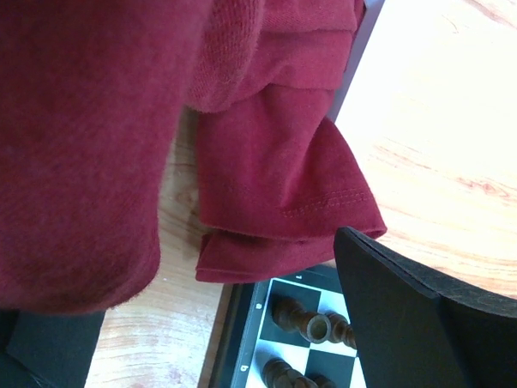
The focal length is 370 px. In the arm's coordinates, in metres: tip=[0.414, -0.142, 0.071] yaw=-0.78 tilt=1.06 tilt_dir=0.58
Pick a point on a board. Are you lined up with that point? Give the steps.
Board: at (255, 342)
Going straight down, the gripper lands at: (192, 234)
Gap right in the picture ≈ 0.033 m
Gap up in the picture ≈ -0.056 m
Picture right, in the arm's axes = (cos(yaw), sin(yaw)) = (cos(-0.78), sin(-0.78)) = (0.711, -0.703)
Picture up, in the arm's axes = (-sin(yaw), cos(yaw)) = (0.703, 0.711)
Move = gap right × picture right + gap up × picture up = 0.033 × (0.711, -0.703) + (-0.056) × (0.703, 0.711) = (-0.016, -0.063) m
Target = tip + move = (0.414, -0.142) + (-0.016, -0.063) = (0.398, -0.205) m
Distance to move = √((-0.016)² + (-0.063)²) = 0.065 m
Lined up (within 0.02 m)? 0.065 ≥ 0.02, so no
